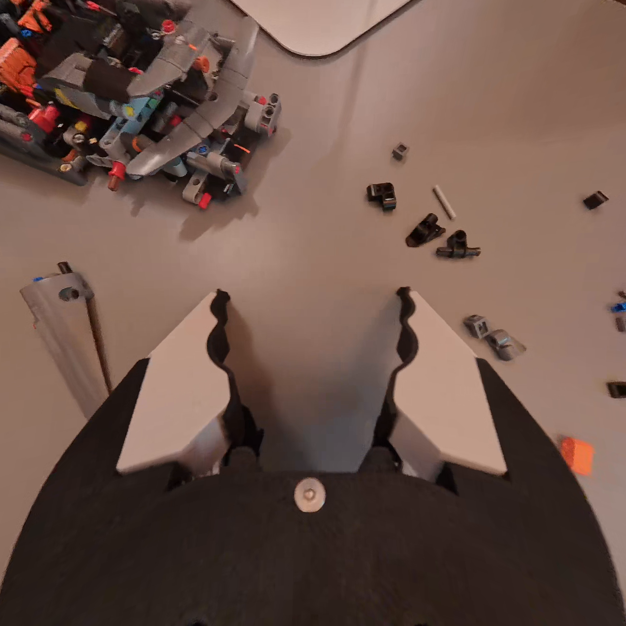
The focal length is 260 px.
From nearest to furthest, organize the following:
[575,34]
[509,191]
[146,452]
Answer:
[146,452], [509,191], [575,34]

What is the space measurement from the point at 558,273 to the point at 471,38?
0.606 feet

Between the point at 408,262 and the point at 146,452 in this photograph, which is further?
the point at 408,262

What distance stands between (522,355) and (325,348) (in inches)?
4.21

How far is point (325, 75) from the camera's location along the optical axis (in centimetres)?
18.6

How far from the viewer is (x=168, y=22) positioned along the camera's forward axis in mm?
128

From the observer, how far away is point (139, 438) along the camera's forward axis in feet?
0.204

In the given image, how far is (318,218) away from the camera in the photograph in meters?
0.163

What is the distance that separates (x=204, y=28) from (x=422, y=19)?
17.7 cm

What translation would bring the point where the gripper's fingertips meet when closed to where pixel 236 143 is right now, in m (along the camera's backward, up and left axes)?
(-0.014, 0.093, 0.049)

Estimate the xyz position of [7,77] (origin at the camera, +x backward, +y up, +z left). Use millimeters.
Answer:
(-151, 136, 176)

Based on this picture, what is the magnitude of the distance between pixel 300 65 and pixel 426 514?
0.847 ft

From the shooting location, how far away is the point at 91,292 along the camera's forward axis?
0.150 m

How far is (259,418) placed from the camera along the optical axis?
13.7 cm

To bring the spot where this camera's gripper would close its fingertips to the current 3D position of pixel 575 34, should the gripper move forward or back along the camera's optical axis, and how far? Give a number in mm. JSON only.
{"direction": "forward", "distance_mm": 40}

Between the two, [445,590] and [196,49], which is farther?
[196,49]

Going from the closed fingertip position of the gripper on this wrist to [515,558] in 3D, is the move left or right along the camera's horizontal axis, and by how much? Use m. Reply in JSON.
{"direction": "right", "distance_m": 0.032}

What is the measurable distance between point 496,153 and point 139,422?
235 mm

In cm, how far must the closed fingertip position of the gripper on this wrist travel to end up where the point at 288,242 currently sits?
3.3

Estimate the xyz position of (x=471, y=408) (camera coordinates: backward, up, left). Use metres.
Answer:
(-0.070, -0.026, -0.042)

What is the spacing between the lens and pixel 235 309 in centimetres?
15.0

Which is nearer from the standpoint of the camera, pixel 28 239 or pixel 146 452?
pixel 146 452

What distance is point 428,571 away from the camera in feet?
0.134

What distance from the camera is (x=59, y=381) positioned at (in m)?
0.141

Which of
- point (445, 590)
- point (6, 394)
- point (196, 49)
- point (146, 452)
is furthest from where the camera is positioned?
point (6, 394)

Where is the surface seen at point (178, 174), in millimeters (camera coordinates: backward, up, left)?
(-154, 81, 79)

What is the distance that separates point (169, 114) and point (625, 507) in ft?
1.077
